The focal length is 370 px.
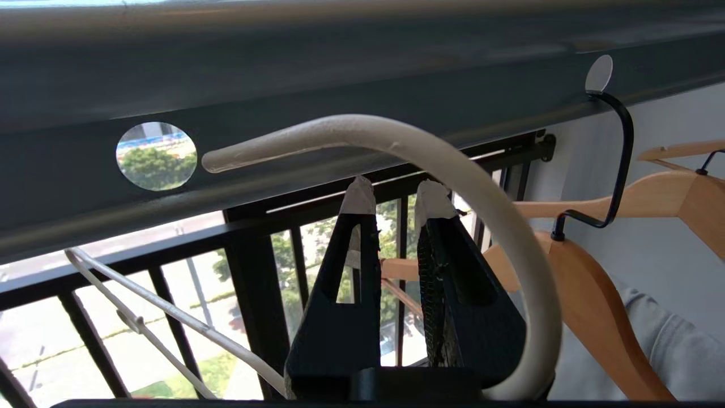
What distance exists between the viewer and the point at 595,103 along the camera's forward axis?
193 millimetres

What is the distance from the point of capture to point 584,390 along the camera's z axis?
0.444m

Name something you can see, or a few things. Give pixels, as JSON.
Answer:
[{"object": "rail", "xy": [340, 84]}, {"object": "white wire hanger", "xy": [453, 169]}]
